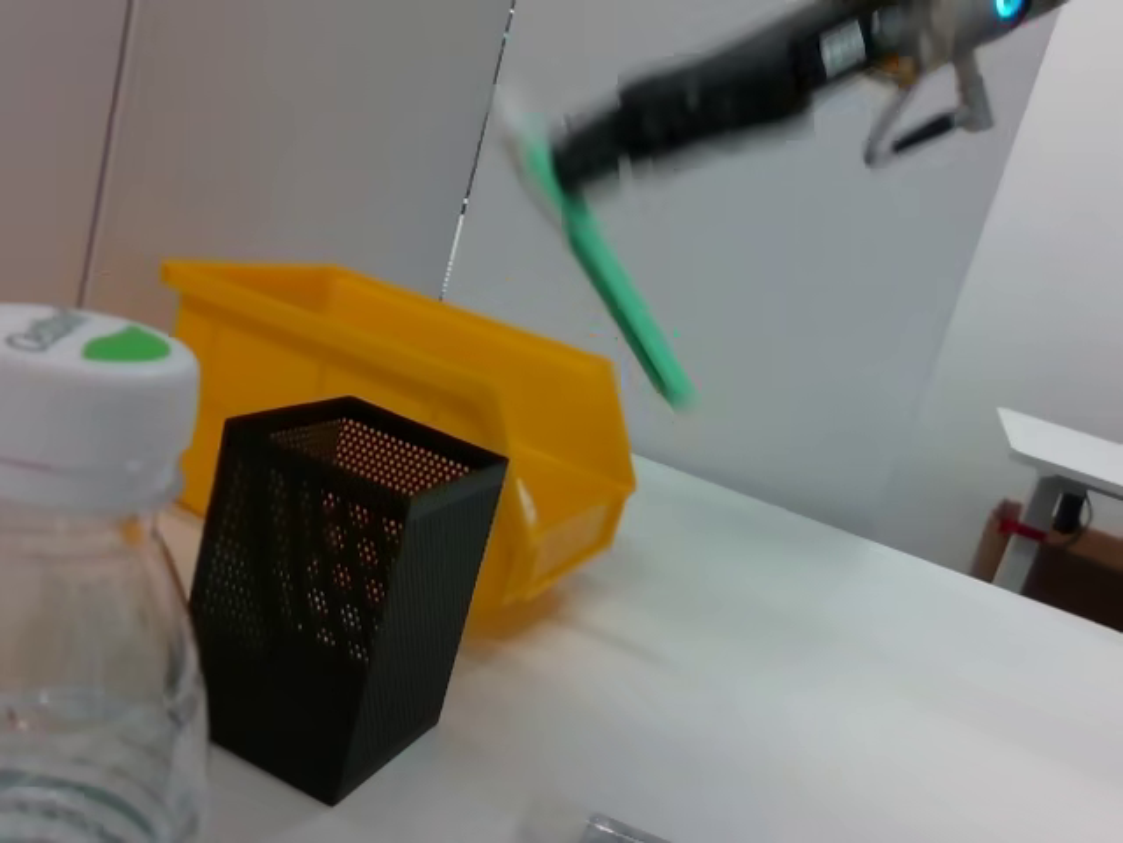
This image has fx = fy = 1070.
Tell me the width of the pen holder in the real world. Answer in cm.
9.7 cm

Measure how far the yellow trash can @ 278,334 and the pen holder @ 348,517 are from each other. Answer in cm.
18.7 cm

